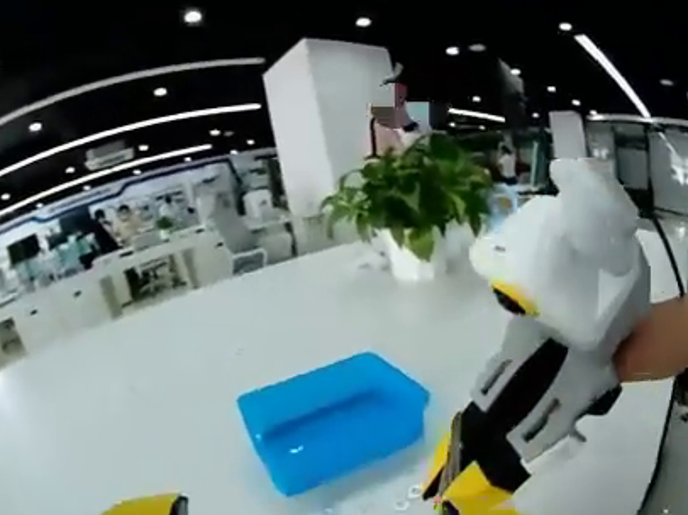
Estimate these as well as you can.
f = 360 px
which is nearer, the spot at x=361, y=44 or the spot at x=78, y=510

The spot at x=78, y=510

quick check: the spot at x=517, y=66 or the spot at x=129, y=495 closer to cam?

The spot at x=129, y=495

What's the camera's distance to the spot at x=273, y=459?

Around 25.6 centimeters

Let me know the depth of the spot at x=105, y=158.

Around 386.9 centimeters

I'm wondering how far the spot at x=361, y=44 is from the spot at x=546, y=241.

Around 349.4 centimeters

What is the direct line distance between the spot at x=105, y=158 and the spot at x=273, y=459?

Around 497.4 centimeters

